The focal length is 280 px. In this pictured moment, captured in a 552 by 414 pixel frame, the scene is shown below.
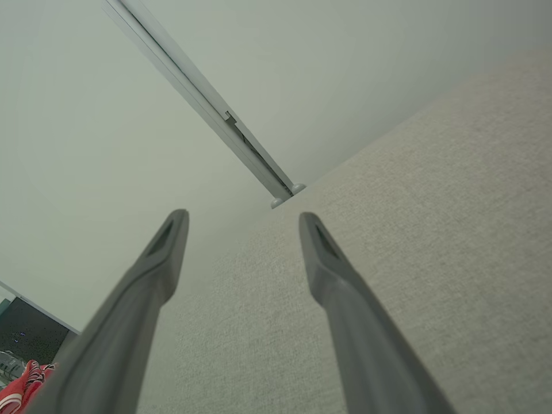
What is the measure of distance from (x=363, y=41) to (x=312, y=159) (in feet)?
0.891

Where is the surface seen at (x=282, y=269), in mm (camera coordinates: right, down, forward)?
(7, 70, 319)

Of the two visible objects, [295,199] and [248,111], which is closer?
[295,199]

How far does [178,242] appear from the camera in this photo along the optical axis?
9.0 centimetres

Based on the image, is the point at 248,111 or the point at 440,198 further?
the point at 248,111

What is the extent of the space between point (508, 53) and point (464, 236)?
2.007 ft

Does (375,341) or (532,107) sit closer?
(375,341)

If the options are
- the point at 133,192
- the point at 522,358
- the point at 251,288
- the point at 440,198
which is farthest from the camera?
the point at 133,192

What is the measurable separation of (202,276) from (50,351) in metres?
2.069

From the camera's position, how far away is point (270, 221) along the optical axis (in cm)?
44.1

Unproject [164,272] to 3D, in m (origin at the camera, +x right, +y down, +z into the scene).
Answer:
(-0.032, 0.019, 0.079)

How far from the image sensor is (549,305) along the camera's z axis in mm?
164

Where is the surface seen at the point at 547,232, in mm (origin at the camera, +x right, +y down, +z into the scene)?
(174, 16, 191)

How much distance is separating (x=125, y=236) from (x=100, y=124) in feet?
1.113

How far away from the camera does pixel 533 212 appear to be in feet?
0.672

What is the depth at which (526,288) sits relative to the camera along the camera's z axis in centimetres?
17.6

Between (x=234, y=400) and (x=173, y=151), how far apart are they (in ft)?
1.936

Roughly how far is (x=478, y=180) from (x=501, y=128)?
7.1 cm

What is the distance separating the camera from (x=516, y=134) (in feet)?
0.861

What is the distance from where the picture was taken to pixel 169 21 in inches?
21.61

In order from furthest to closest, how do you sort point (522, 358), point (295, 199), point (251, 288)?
point (295, 199)
point (251, 288)
point (522, 358)

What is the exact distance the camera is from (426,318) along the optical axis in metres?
0.197

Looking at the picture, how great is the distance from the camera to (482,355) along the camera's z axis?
0.166m
